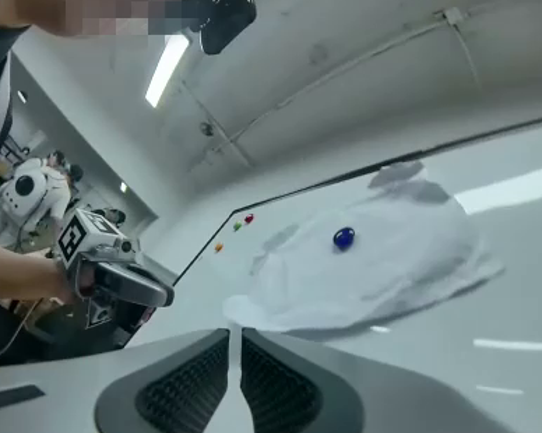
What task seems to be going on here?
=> Handling items on a table with hand-held grippers
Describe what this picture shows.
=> A gripper points across a white table with a crumpled white cloth, a shiny dark blue object and a few small colourful items, while another hand-held device with a square black-and-white marker is on the left.
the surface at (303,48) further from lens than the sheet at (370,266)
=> yes
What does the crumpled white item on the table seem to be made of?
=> It seems to be made of thin, soft fabric.
